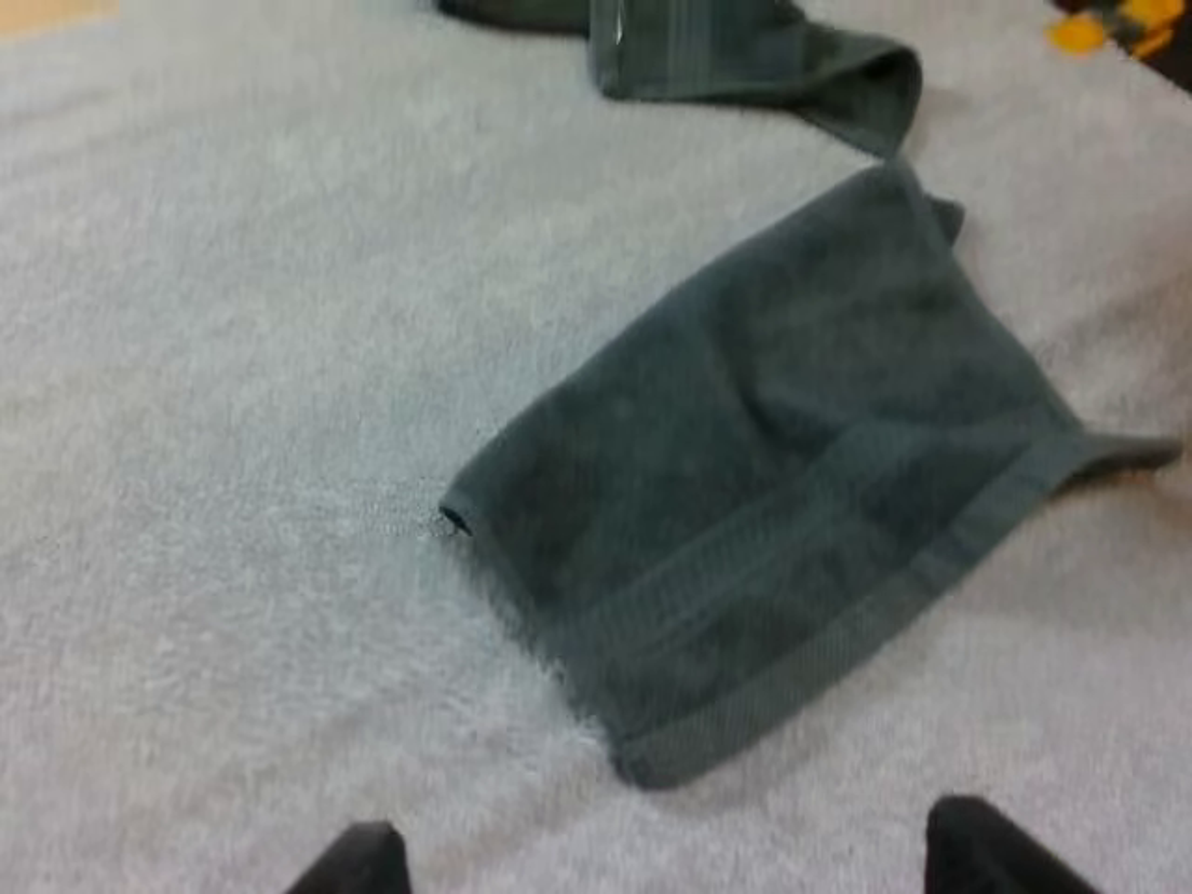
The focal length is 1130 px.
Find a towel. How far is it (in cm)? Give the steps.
Position in the image: (785, 460)
Edge pixels: (679, 285), (905, 622)
Span in pixels = sqrt((905 - 679)^2 + (622 - 285)^2) = 406 px
Physical span ≈ 16.0 cm
Depth = focal length * physical span / span in pixels = 1130 * 16.0 / 406 = 44.5 cm
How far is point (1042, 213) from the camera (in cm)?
52.0
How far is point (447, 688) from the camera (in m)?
0.37
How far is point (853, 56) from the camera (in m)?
0.56
